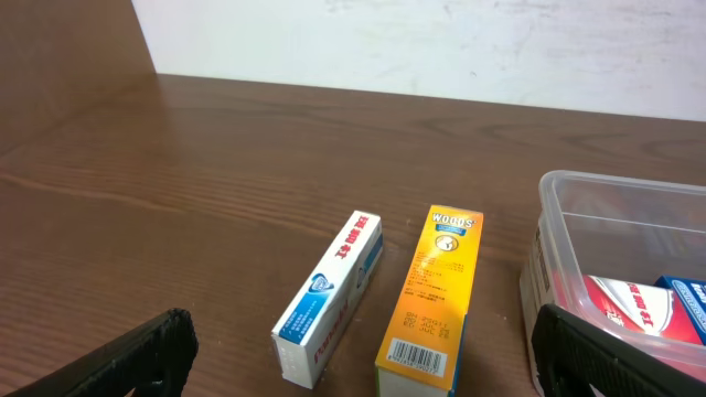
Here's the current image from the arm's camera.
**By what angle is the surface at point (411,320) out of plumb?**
86 deg

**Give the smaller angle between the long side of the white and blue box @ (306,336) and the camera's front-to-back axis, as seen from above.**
25 deg

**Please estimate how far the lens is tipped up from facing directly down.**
51 deg

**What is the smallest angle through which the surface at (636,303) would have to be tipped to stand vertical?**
54 deg

